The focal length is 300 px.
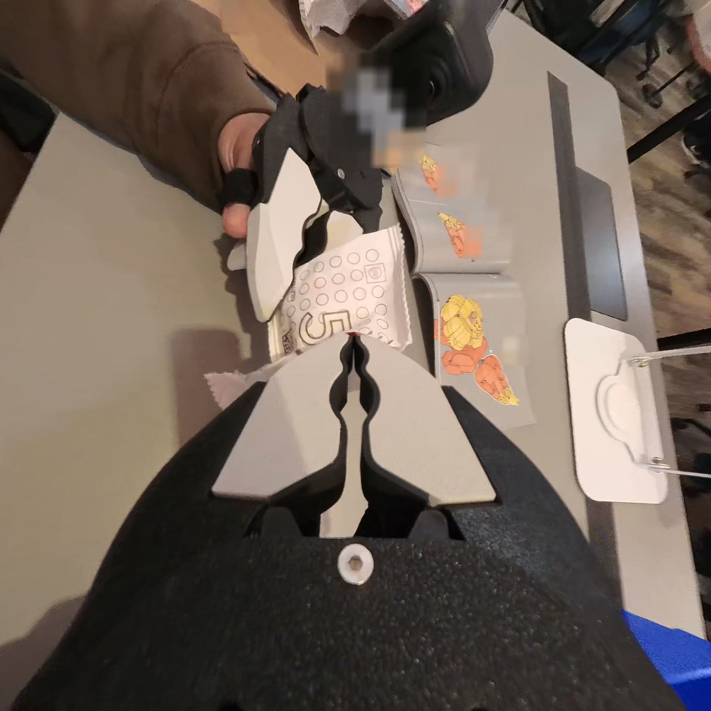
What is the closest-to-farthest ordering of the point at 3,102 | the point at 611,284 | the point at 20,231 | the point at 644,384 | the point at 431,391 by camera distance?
1. the point at 431,391
2. the point at 20,231
3. the point at 3,102
4. the point at 644,384
5. the point at 611,284

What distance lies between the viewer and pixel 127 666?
3.9 cm

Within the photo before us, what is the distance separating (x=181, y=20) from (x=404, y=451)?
0.966 feet

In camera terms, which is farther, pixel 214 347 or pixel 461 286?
pixel 461 286

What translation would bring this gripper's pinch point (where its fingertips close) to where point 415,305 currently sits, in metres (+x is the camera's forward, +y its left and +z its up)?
(0.176, -0.065, 0.046)

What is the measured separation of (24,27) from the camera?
0.199m

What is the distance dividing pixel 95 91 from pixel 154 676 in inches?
13.03

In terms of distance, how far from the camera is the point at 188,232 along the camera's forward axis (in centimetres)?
25.3

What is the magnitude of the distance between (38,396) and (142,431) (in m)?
0.066

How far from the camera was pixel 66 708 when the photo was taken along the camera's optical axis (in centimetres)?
3.6

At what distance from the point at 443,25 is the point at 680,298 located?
10.282 feet

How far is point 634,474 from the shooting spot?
0.378 m

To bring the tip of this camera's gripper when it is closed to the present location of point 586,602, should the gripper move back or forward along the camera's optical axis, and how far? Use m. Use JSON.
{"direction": "back", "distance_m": 0.095}

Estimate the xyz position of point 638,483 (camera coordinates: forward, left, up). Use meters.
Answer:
(0.377, -0.357, -0.162)

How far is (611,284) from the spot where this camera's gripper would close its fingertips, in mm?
510

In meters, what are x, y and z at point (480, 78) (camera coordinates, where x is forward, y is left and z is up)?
(0.146, -0.061, 0.135)

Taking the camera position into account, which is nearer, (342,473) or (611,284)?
(342,473)

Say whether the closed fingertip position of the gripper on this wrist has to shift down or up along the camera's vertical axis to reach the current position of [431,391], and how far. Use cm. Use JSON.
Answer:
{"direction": "down", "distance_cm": 2.0}

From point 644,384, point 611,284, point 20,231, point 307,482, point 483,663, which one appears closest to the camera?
point 483,663

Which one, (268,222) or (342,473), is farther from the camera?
(268,222)

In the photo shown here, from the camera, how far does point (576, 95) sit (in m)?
0.540

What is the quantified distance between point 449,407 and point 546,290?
1.314ft

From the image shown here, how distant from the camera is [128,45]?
0.197 m

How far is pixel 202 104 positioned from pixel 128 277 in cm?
13.4

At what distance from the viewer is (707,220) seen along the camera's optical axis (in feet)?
8.736

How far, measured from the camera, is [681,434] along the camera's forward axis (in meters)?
1.819

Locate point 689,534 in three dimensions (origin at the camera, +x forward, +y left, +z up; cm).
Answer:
(162.9, -182.5, -98.0)
